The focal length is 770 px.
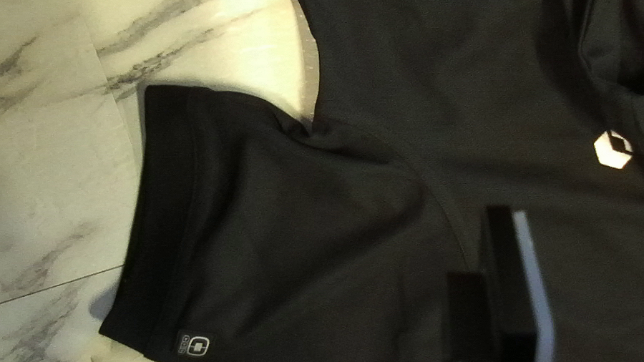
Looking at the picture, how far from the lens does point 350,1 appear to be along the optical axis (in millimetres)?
424

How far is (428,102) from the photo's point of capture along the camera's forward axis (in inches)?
16.61

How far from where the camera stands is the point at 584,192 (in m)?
0.41

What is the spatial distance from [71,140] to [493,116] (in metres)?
0.24

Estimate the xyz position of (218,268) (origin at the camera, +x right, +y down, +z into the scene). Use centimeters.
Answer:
(-5.8, 5.1, 44.9)

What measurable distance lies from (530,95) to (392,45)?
0.08 metres

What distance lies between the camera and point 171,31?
447mm

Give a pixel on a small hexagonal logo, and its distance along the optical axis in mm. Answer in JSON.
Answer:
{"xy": [615, 151], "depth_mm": 404}

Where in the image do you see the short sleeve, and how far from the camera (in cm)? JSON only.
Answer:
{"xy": [298, 254], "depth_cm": 44.6}

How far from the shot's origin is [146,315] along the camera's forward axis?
462mm

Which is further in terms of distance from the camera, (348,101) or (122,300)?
(122,300)

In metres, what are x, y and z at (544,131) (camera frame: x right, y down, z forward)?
(0.121, -0.027, 0.411)

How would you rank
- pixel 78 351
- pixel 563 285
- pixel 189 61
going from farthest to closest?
pixel 78 351 → pixel 189 61 → pixel 563 285

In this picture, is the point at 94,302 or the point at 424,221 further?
the point at 94,302

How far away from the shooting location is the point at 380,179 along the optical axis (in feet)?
1.42

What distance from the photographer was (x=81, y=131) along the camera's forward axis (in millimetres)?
465

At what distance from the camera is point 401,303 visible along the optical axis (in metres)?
0.43

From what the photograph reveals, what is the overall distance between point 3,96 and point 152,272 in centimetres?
13.1

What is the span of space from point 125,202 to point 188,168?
47mm
